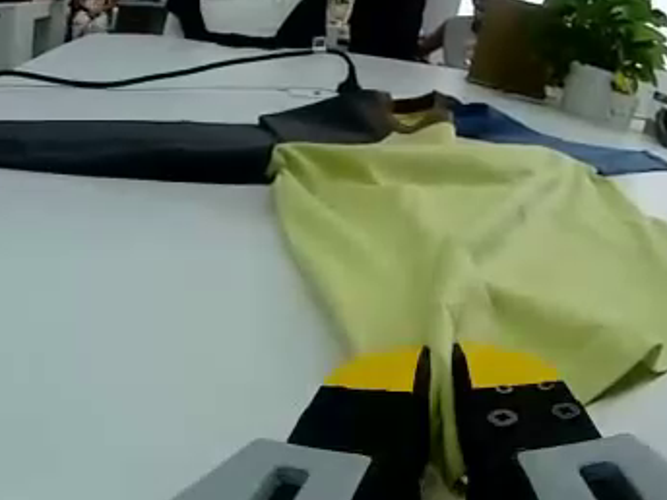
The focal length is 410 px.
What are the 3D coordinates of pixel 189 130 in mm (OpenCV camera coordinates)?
(-118, -86, 300)

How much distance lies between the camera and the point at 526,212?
0.251m

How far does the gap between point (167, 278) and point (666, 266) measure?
288mm

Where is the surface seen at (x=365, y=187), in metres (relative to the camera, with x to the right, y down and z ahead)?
(0.020, -0.039, 0.249)

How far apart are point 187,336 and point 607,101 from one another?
0.968 m

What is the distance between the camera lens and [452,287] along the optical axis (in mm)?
165

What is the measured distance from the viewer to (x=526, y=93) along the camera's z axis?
91.3 cm

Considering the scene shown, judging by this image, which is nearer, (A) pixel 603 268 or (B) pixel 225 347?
(B) pixel 225 347

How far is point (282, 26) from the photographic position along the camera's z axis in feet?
3.275

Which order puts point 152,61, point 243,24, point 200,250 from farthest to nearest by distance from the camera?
point 243,24 → point 152,61 → point 200,250

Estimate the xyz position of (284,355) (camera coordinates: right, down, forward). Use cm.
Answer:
(-2.0, 3.9, 14.8)

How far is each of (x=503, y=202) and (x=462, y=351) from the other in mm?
176

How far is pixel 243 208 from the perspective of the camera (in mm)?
236

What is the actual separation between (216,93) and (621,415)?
48.1 cm

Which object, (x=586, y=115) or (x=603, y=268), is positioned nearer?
(x=603, y=268)

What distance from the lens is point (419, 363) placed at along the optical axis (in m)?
0.106

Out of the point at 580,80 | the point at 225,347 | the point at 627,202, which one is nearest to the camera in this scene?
the point at 225,347

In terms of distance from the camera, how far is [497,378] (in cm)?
9.1

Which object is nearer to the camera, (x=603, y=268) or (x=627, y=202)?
(x=603, y=268)

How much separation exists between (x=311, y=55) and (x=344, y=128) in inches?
25.39

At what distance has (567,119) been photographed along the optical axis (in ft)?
2.365

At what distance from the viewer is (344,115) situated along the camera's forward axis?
35.8 centimetres

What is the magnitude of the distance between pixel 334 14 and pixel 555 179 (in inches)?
113.32
